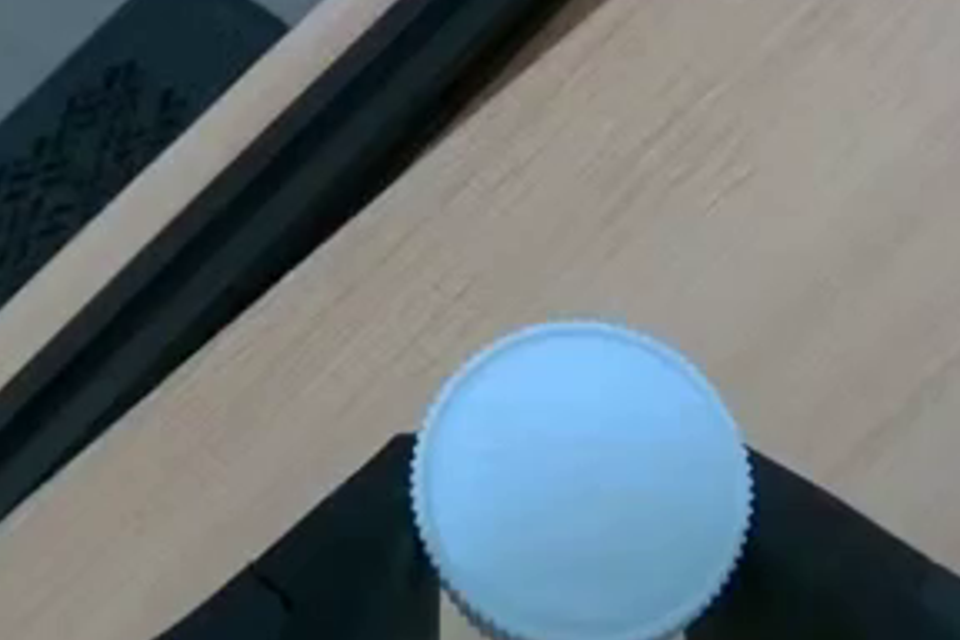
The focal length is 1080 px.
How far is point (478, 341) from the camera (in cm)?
17.0
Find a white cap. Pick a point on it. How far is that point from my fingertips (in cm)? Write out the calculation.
Where the fingertips would meet: pixel (550, 483), depth ≈ 11.0 cm
White cap: pixel (578, 465), depth ≈ 8.3 cm
Ahead = object depth - fingertip depth = 8.3 - 11.0 = -2.7 cm
Right of the fingertips ≈ 0.0 cm
Down from the fingertips ≈ -0.6 cm
Distance = √(ahead² + right² + down²) = √((-2.7)² + 0.0² + (-0.6)²) = 2.8 cm
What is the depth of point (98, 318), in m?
0.21
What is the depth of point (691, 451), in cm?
8.3
